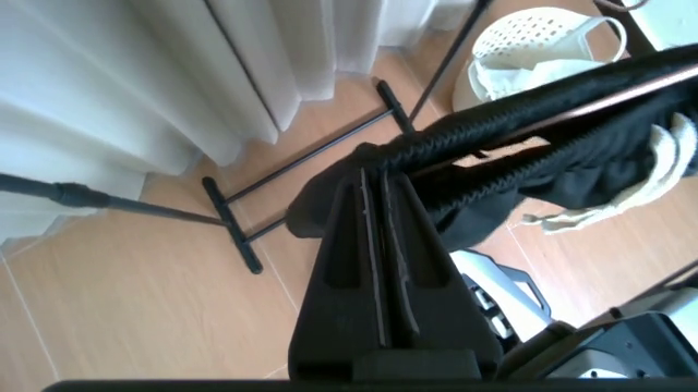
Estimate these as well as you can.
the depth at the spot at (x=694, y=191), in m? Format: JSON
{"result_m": 1.302}
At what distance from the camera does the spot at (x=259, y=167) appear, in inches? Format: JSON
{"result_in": 53.3}
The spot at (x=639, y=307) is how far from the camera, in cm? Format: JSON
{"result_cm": 40.8}
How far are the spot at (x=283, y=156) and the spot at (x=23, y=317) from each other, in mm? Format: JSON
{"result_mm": 1090}
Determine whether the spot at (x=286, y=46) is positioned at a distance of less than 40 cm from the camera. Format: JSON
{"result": false}
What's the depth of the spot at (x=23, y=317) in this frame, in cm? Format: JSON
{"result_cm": 126.2}
